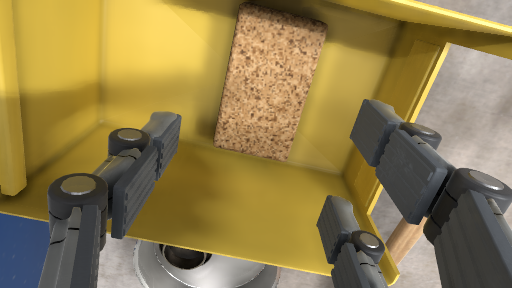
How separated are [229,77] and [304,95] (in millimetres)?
57

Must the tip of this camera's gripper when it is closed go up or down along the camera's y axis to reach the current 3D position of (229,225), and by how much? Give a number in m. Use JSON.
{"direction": "down", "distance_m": 0.042}

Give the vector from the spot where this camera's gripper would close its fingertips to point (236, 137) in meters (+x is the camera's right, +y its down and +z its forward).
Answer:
(-0.017, -0.015, 0.108)

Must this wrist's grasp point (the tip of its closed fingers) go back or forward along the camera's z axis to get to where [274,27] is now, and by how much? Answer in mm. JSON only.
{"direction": "forward", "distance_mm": 73}

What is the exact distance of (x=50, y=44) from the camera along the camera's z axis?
7.60 inches

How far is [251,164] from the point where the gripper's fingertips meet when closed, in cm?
13.4

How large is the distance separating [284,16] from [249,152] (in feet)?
0.344

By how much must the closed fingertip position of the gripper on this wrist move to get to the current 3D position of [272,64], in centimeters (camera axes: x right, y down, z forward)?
(1.0, -6.7, 8.4)

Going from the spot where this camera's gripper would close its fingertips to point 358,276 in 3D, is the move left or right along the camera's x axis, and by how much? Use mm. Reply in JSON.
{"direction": "right", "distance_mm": 37}

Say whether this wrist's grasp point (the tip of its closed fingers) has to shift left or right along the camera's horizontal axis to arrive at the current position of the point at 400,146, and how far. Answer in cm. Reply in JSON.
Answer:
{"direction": "right", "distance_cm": 4.7}

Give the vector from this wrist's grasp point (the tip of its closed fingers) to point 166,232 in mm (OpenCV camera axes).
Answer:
(-54, 41, 42)

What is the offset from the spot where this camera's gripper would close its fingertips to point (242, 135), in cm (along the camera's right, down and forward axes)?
(-1.2, -1.7, 10.8)

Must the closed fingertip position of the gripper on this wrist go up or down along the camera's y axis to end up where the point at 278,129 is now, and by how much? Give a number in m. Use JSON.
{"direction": "up", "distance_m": 0.021}

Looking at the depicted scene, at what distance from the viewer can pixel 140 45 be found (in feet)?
0.837

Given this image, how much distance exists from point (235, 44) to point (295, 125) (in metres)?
0.075

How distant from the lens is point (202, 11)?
0.243 meters

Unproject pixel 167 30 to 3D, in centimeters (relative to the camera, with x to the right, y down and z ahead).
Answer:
(-6.8, -8.7, 25.0)

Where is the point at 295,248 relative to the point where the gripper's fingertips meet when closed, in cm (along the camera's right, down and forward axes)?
(2.3, 5.5, 5.5)

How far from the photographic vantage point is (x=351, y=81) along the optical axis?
10.38 inches

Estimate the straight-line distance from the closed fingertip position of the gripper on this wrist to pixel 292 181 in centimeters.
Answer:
13.0
